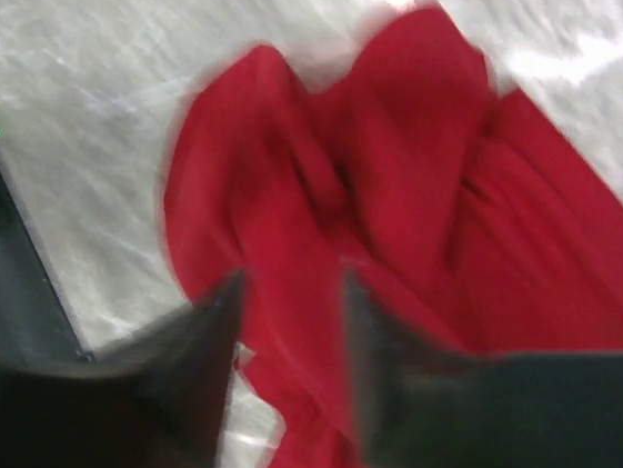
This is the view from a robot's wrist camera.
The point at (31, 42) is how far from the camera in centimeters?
37.9

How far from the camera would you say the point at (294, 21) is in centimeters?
30.0

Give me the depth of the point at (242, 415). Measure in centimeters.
35.5

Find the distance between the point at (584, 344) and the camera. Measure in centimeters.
26.1

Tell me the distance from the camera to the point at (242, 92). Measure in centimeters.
30.1

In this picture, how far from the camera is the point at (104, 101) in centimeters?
36.1

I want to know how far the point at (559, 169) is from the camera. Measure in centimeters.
25.6

